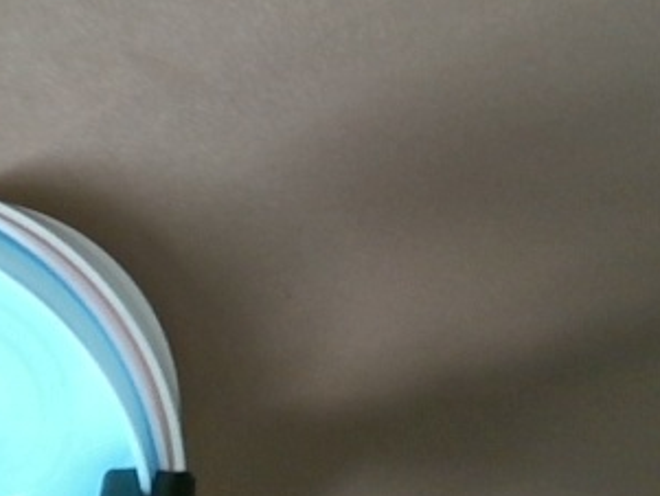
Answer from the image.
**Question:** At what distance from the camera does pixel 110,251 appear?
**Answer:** about 0.203 meters

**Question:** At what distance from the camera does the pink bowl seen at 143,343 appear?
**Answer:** about 0.169 meters

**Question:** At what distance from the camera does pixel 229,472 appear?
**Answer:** about 0.212 meters

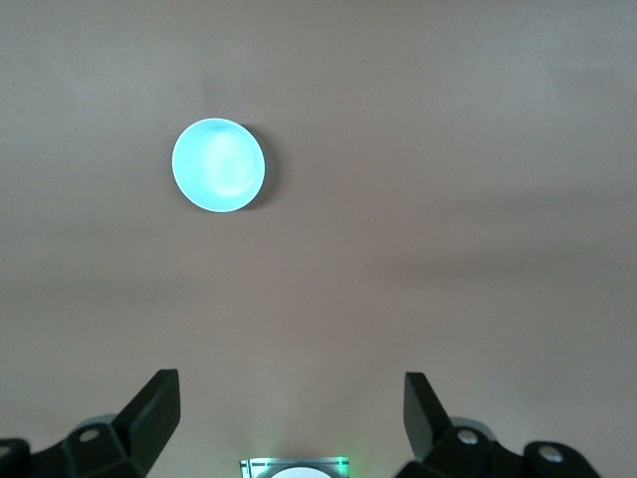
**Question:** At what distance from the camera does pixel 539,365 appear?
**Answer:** about 0.626 meters

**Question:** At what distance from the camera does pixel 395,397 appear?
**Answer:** about 0.648 meters

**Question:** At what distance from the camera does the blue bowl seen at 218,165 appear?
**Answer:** about 0.535 meters

